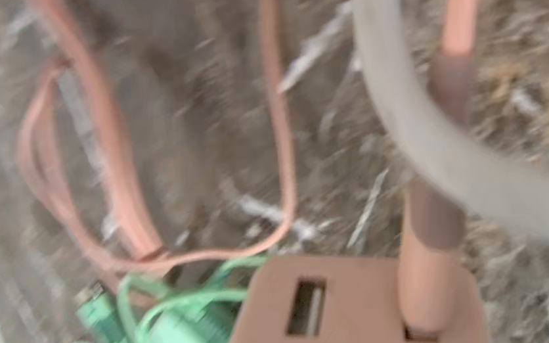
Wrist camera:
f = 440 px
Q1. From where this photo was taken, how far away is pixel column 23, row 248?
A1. About 35.0 cm from the camera.

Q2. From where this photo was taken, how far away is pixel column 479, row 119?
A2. About 13.4 cm from the camera.

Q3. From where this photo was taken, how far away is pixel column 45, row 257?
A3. About 33.9 cm from the camera.

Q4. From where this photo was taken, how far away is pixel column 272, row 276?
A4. About 7.9 cm from the camera.

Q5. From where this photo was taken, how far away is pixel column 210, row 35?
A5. About 18.2 cm from the camera.

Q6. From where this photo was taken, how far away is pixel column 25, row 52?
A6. About 25.4 cm from the camera.

